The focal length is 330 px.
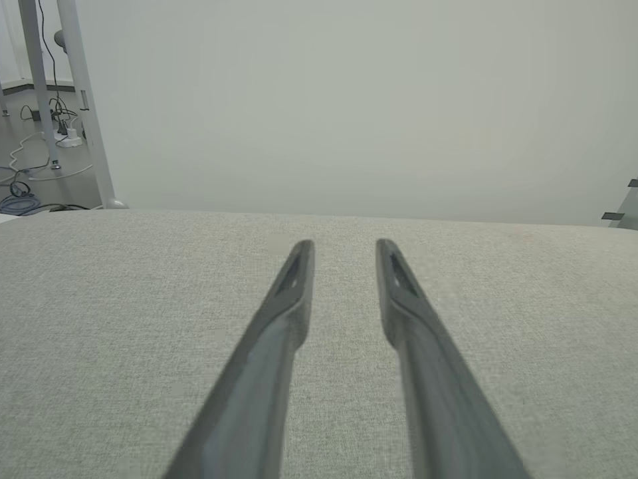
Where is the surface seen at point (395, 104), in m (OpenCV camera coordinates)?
(0.141, -0.252, 0.587)

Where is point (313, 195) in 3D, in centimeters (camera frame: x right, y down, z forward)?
(-1.2, -9.4, 68.6)

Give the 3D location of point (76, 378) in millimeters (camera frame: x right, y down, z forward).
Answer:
(-160, 92, 216)

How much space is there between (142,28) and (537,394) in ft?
2.255

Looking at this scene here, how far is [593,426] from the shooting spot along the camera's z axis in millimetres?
213

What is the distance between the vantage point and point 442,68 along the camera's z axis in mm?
556

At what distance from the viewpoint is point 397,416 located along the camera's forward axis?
21.1 centimetres

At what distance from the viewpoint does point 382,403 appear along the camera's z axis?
0.218 meters

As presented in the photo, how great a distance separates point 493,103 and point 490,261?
0.385 metres

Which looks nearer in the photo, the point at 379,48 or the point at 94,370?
the point at 94,370

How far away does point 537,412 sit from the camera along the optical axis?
0.219 meters

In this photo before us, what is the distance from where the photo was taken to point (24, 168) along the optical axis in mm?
1335

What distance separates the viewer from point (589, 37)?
53.0cm

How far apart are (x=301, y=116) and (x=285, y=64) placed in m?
0.089

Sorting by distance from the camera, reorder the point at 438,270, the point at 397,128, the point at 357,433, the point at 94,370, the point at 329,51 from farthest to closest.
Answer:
1. the point at 397,128
2. the point at 329,51
3. the point at 438,270
4. the point at 94,370
5. the point at 357,433

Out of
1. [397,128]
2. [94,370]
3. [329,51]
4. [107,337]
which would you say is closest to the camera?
[94,370]

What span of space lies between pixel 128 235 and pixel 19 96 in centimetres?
277.2

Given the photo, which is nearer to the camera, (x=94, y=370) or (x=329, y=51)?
(x=94, y=370)

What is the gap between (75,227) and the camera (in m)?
0.375

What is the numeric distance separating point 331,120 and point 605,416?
1.801 ft

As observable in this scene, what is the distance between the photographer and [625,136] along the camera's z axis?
640mm

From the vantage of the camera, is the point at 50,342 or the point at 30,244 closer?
the point at 50,342

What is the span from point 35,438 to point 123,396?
4.8 centimetres
